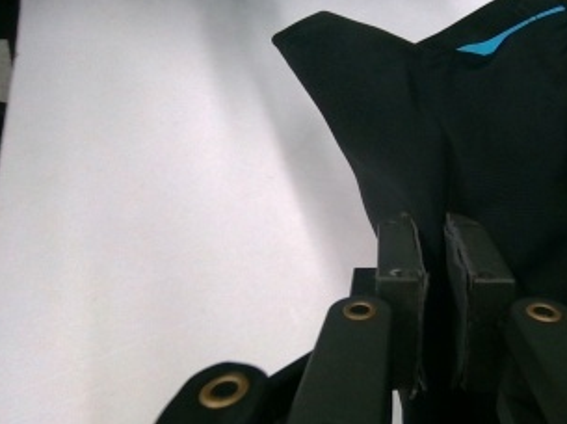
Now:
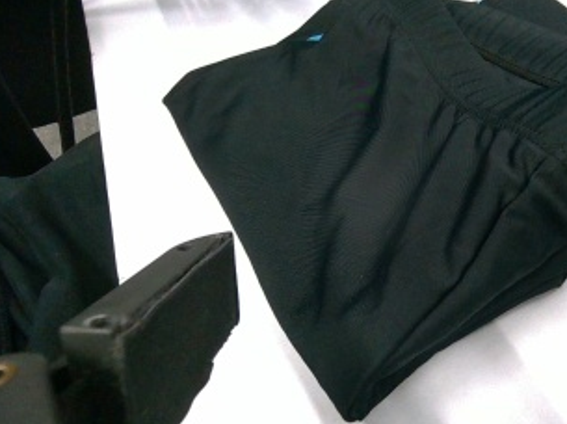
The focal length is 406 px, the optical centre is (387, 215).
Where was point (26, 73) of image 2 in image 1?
out of view
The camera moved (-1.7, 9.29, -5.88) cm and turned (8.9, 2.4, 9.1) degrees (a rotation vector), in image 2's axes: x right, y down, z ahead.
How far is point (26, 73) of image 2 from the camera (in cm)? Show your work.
Same point in image 1: out of view, so can't triangulate
Depth ≈ 99.2 cm
